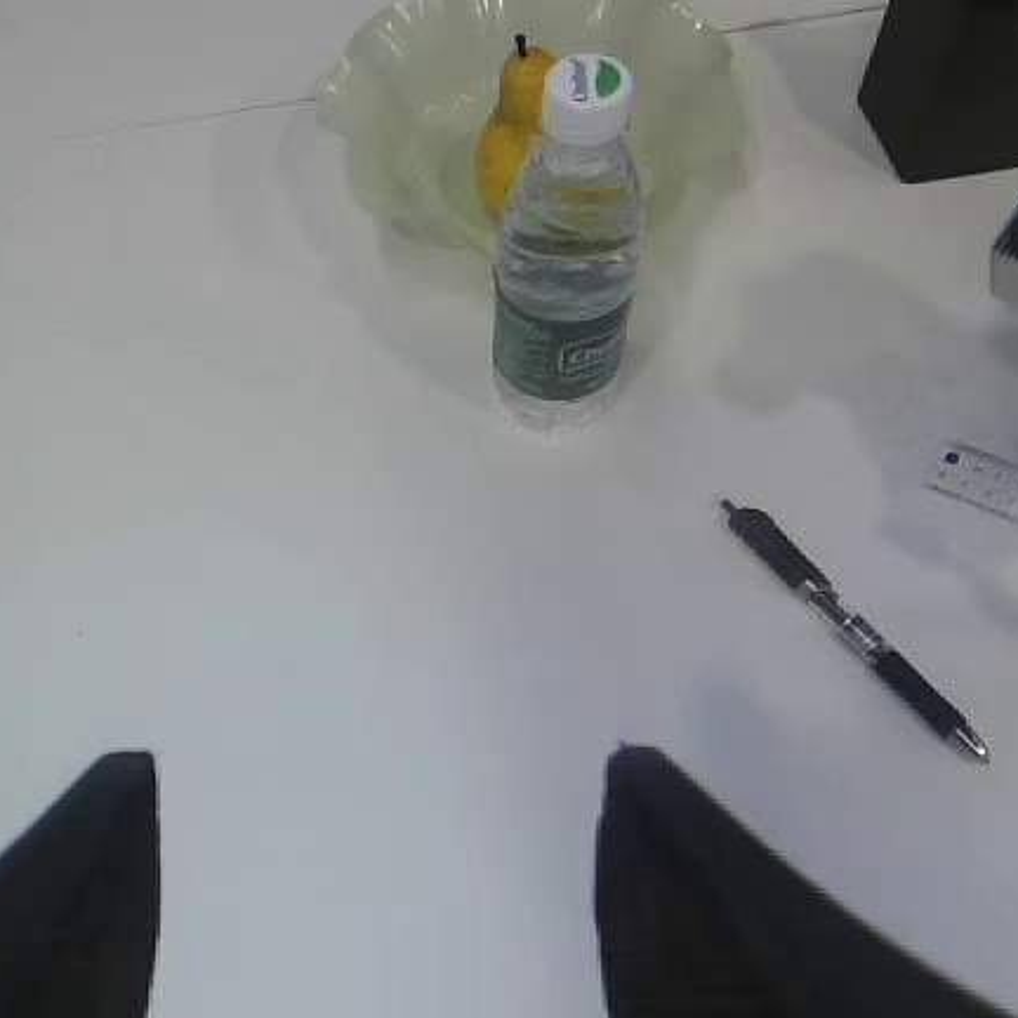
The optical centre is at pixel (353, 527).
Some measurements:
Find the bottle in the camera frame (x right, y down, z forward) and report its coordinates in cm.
(8.4, -11.7, 45.2)

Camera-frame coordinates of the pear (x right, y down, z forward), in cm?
(7.9, -19.9, 58.1)

